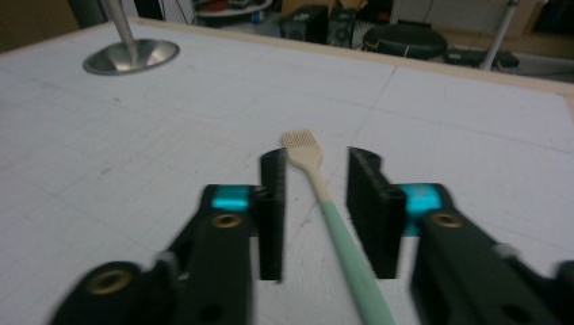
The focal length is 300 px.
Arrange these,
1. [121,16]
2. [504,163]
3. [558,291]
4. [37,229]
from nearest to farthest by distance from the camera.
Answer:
1. [558,291]
2. [37,229]
3. [504,163]
4. [121,16]

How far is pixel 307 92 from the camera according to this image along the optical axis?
0.37 m

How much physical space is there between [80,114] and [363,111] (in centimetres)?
32.9

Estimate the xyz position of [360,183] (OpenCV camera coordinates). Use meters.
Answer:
(0.022, 0.006, 0.087)

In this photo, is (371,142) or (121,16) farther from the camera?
(121,16)

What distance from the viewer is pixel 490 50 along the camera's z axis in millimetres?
1631

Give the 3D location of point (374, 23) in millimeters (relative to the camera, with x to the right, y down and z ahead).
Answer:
(841, -1334, 2823)

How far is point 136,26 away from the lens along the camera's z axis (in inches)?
24.42

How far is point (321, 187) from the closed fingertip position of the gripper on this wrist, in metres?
0.13

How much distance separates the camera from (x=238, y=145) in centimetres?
28.9

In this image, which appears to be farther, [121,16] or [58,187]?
[121,16]

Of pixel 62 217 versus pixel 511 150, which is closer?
pixel 62 217

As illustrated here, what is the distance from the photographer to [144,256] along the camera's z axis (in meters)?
0.20

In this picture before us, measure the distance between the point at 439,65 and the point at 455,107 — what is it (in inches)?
4.77

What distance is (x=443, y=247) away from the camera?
58mm

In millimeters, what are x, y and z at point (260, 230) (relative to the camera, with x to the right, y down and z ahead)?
(-7, 18, 77)

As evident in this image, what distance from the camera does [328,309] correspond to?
169mm

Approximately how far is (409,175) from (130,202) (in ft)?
0.76

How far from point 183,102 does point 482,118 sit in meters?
0.34

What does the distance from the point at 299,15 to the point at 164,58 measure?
1522 mm

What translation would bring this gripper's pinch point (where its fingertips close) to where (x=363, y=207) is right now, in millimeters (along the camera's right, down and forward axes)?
(13, 7, -27)

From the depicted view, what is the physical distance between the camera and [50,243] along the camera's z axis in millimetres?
207

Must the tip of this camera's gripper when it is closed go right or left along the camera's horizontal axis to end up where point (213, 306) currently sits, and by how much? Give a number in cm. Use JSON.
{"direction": "left", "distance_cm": 2.1}

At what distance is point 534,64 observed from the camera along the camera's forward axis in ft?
6.36

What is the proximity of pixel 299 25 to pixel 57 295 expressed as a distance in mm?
1761

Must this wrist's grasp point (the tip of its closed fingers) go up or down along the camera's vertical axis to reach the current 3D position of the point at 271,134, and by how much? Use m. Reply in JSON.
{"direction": "up", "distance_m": 0.034}

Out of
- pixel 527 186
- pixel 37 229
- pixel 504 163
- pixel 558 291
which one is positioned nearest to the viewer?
pixel 558 291
